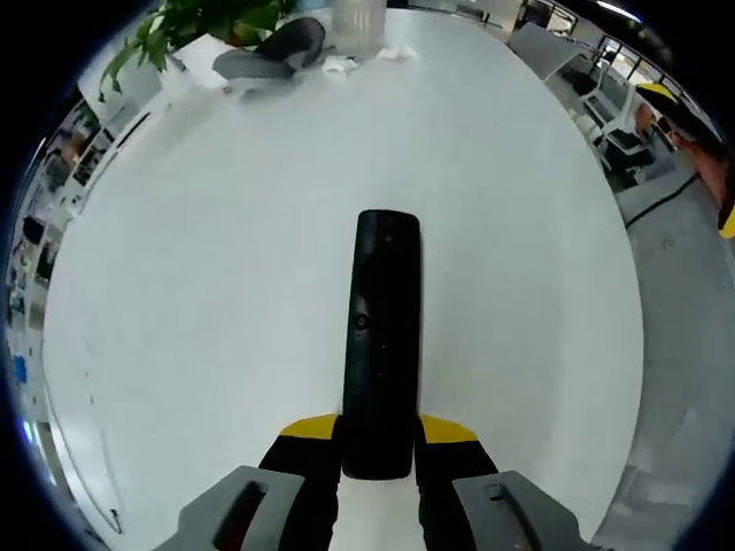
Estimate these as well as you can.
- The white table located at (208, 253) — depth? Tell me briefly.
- Maybe 0.144m.
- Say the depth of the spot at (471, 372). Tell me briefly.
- 0.129m from the camera.
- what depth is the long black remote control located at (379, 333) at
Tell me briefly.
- I'd say 0.120m.
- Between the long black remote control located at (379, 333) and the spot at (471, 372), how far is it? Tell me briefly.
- Just about 0.060m.
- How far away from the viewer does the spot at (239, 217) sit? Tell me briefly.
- It's roughly 0.151m from the lens.
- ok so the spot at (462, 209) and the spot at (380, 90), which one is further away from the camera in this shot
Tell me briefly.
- That would be the spot at (380, 90).
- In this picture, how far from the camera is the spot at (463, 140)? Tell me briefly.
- Maybe 0.175m.
